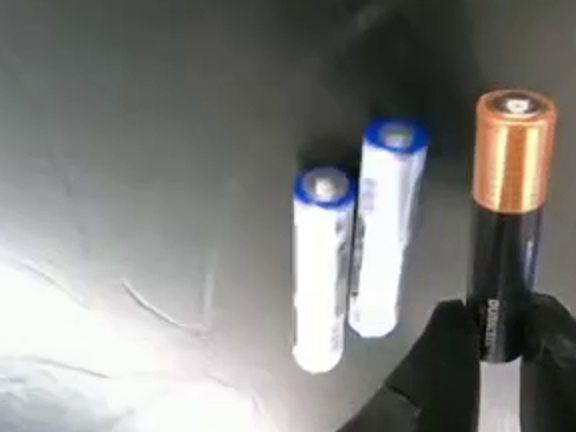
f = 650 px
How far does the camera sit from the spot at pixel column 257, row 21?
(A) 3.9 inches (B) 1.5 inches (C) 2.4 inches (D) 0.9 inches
A
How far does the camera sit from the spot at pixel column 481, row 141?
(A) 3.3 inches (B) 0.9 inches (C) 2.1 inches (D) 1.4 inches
A
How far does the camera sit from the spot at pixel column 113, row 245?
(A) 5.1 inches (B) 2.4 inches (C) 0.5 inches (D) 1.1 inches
A
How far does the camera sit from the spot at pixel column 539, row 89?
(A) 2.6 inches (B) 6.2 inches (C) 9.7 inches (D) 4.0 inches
D
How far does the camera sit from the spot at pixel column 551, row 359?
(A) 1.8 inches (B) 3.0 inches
B
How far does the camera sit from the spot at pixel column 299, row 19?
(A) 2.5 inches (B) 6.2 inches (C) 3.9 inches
C
